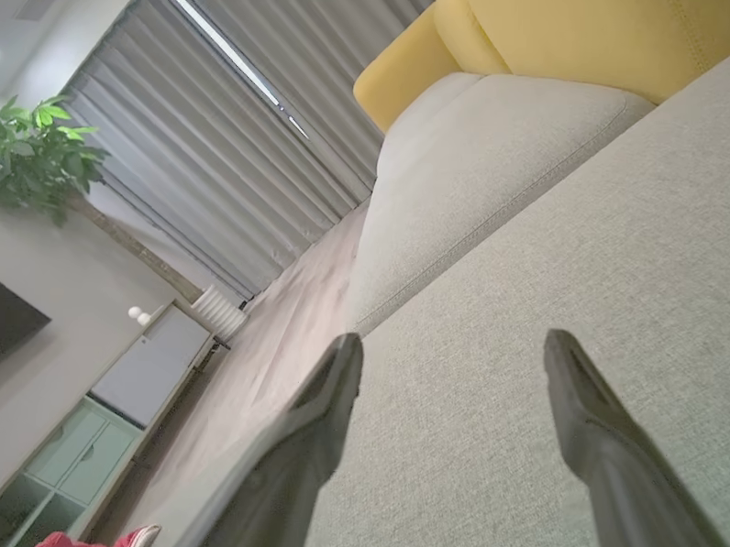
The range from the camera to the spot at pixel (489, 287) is 34 centimetres.
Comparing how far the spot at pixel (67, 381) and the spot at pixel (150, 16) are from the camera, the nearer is the spot at pixel (67, 381).
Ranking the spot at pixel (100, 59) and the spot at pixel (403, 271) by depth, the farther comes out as the spot at pixel (100, 59).
